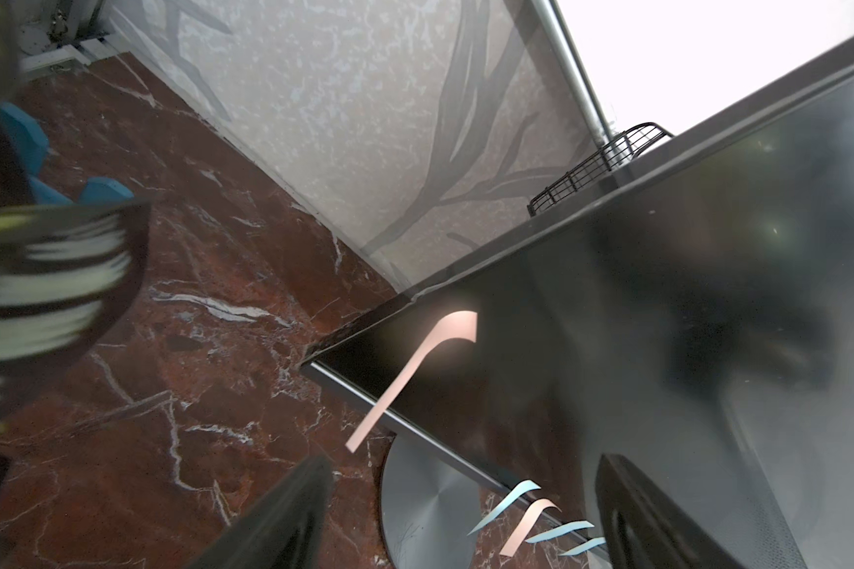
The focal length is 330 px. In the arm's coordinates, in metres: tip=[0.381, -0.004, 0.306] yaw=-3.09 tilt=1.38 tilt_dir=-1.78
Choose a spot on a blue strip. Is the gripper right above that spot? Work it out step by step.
Blue strip: at (525, 486)
Spot straight below the gripper: (118, 566)
Error right in the image: about 0.202 m
Error up in the image: about 0.054 m
Image right, in the arm's axes = (cos(yaw), sin(yaw)) = (cos(-3.09), sin(-3.09)) = (-0.999, -0.052)
Image up, in the arm's axes = (-sin(yaw), cos(yaw)) = (0.052, -0.999)
Move = error right * image right + error up * image up = 0.202 * (-0.999, -0.052) + 0.054 * (0.052, -0.999) = (-0.199, -0.064) m
Goal = tip + move = (0.381, -0.004) + (-0.199, -0.064) = (0.182, -0.068) m
Length of the move = sqrt((-0.199)^2 + (-0.064)^2) = 0.209 m
Lined up (within 0.02 m)? 0.209 >= 0.02, so no
